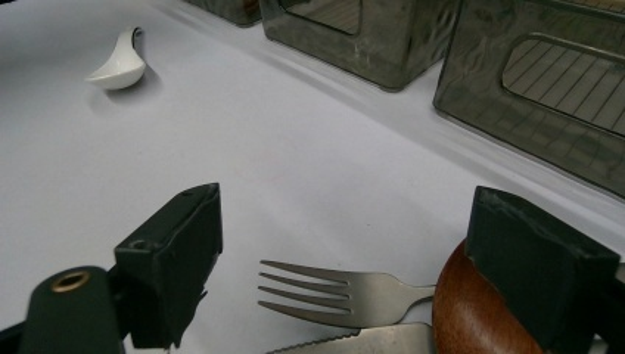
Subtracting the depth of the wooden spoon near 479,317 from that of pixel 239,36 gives one hundred ninety-nine millimetres.
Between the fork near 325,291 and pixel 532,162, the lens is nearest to the fork near 325,291.
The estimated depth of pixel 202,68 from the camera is two hundred seventy-one millimetres.
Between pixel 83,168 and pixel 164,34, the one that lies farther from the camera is pixel 164,34.
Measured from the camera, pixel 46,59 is three hundred three millimetres away.
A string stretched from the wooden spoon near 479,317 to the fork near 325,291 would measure fifty-nine millimetres.
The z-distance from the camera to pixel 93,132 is two hundred twenty-four millimetres.
